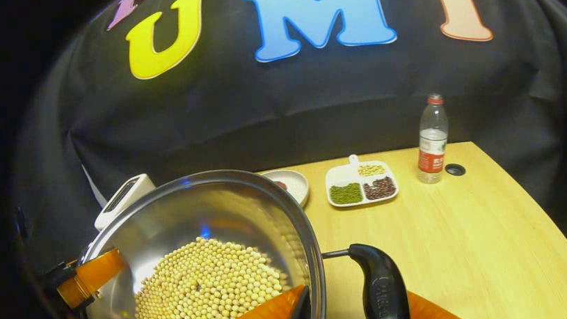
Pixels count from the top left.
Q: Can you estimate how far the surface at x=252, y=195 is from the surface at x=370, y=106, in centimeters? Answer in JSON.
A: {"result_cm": 46.6}
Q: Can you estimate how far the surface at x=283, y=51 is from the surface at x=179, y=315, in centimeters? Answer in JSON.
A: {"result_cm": 58.8}
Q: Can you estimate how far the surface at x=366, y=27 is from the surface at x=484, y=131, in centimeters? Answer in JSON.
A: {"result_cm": 49.6}
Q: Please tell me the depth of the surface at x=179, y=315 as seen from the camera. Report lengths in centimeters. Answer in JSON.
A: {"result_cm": 14.1}
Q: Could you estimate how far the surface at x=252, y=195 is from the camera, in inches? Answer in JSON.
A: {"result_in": 7.7}
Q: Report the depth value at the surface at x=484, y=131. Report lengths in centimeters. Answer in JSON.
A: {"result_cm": 47.5}
